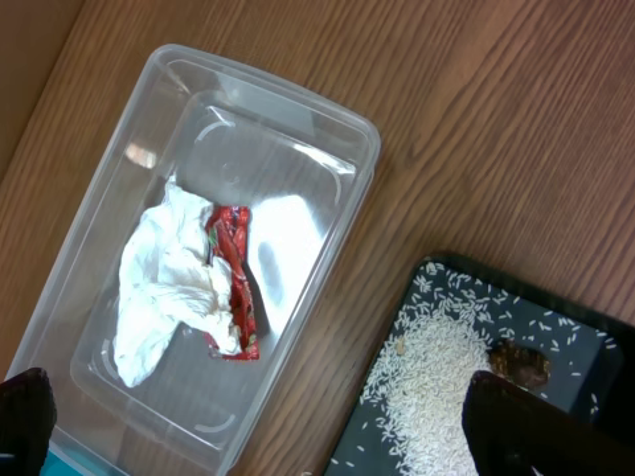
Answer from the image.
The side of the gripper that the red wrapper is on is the left.
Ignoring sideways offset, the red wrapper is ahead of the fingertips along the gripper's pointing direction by 11.2 inches.
